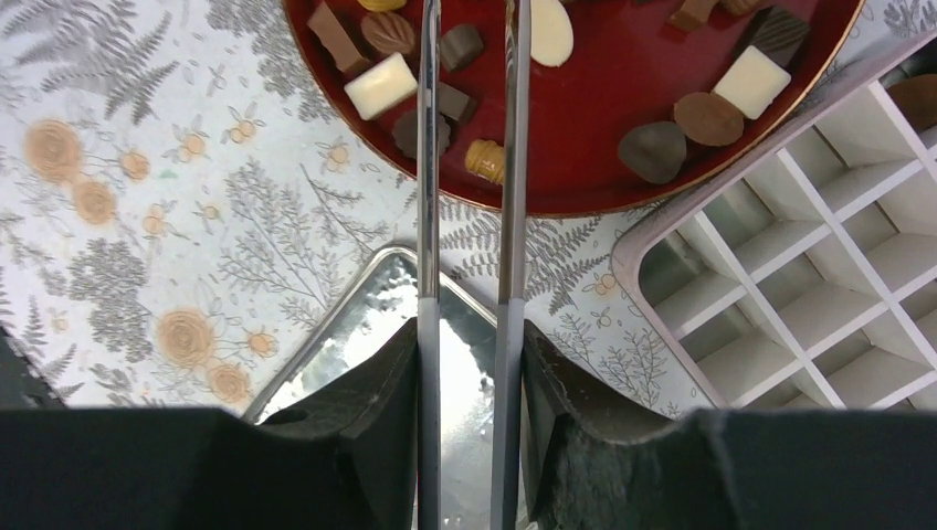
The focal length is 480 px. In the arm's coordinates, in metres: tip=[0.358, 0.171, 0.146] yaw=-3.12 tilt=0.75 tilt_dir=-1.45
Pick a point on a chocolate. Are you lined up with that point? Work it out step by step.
Chocolate: at (460, 44)
Spot straight below the gripper: (495, 270)
Gap right in the image ≈ -0.016 m
Gap up in the image ≈ 0.120 m
Image right, in the arm's axes = (cos(yaw), sin(yaw)) = (cos(-3.12), sin(-3.12)) = (-1.000, -0.022)
Image up, in the arm's axes = (-sin(yaw), cos(yaw)) = (0.022, -1.000)
Move = gap right · image right + gap up · image up = -0.016 · (-1.000, -0.022) + 0.120 · (0.022, -1.000) = (0.019, -0.120) m
Goal = tip + move = (0.358, 0.171) + (0.019, -0.120) = (0.377, 0.051) m
Length of the move = √(0.019² + (-0.120)²) = 0.121 m
Lined up (within 0.02 m)? 0.121 ≥ 0.02, so no
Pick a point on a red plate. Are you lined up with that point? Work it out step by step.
Red plate: at (639, 63)
Spot straight below the gripper: (495, 270)
Gap right in the image ≈ 0.079 m
Gap up in the image ≈ 0.115 m
Image right, in the arm's axes = (cos(yaw), sin(yaw)) = (cos(-3.12), sin(-3.12)) = (-1.000, -0.022)
Image up, in the arm's axes = (-sin(yaw), cos(yaw)) = (0.022, -1.000)
Move = gap right · image right + gap up · image up = 0.079 · (-1.000, -0.022) + 0.115 · (0.022, -1.000) = (-0.076, -0.117) m
Goal = tip + move = (0.358, 0.171) + (-0.076, -0.117) = (0.282, 0.054) m
Length of the move = √((-0.076)² + (-0.117)²) = 0.140 m
Lined up (within 0.02 m)? 0.140 ≥ 0.02, so no
